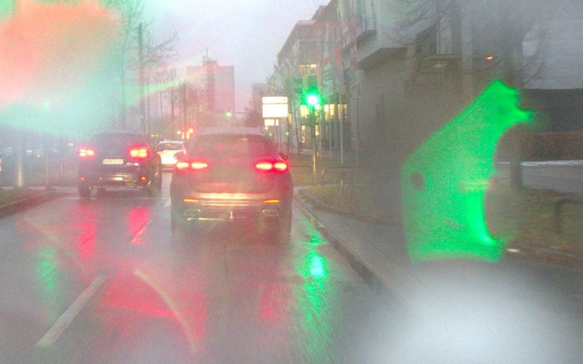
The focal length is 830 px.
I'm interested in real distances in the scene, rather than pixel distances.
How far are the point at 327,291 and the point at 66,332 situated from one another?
5.71m

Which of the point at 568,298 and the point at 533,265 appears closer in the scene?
the point at 568,298

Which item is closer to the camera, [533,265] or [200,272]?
[533,265]

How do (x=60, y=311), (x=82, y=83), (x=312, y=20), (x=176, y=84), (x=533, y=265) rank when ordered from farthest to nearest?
(x=312, y=20) > (x=82, y=83) > (x=176, y=84) > (x=533, y=265) > (x=60, y=311)

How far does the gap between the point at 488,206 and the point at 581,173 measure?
13.3 m

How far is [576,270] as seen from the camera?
9.03 m

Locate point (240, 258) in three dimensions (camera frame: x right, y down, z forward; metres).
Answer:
(-0.72, 1.03, 11.79)

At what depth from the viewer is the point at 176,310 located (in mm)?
11651

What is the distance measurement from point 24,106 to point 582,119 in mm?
57338

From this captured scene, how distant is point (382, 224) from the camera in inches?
542

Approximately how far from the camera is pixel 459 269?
9.46 meters

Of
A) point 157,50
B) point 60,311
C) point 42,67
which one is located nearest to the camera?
point 60,311

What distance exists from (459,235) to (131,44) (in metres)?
37.5

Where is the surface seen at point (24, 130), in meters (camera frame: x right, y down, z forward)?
(-6.83, -1.26, 20.93)

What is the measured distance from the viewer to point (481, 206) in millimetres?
15426

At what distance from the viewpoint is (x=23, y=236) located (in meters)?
12.6

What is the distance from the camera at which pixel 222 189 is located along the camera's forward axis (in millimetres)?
11826

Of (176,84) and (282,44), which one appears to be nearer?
(176,84)

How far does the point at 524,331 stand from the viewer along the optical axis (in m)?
6.59

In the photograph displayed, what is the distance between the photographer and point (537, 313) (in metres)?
7.08

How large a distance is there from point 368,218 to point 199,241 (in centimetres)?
389

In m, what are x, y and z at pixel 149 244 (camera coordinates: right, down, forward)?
(-2.02, 0.85, 11.76)

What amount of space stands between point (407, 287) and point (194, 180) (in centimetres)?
434
